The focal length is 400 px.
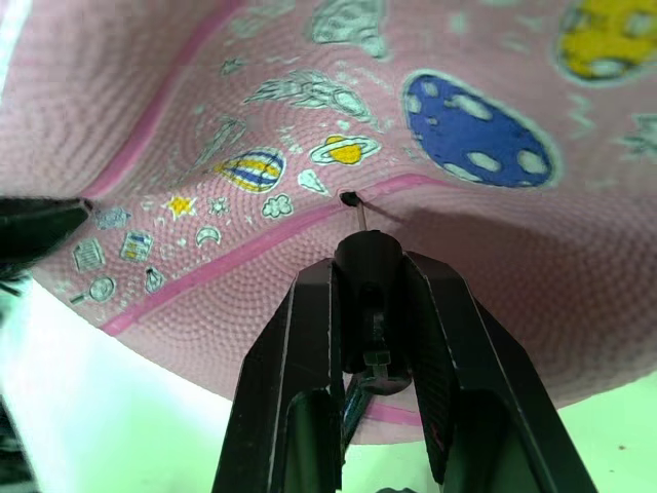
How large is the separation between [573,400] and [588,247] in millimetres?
31

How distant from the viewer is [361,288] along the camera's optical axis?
85mm

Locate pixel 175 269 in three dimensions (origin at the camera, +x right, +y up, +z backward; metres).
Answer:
(-0.049, -0.009, -0.126)

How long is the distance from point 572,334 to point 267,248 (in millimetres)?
85

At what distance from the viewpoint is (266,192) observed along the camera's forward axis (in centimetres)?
12.3

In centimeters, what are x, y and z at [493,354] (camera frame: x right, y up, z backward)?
(2.7, -1.8, -6.4)

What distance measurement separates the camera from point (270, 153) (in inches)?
4.59

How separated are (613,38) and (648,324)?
5.2 centimetres

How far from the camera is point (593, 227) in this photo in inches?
3.14

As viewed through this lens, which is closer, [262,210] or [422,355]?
[422,355]

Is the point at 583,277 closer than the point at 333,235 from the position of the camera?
Yes

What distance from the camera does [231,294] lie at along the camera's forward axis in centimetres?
12.6

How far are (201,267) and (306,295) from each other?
0.203ft

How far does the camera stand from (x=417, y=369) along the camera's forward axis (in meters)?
0.08

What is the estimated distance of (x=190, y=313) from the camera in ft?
0.41

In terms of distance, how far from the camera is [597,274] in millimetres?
79

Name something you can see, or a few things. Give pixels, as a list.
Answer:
- needle (356,209)

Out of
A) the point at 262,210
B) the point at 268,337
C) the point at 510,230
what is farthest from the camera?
the point at 262,210
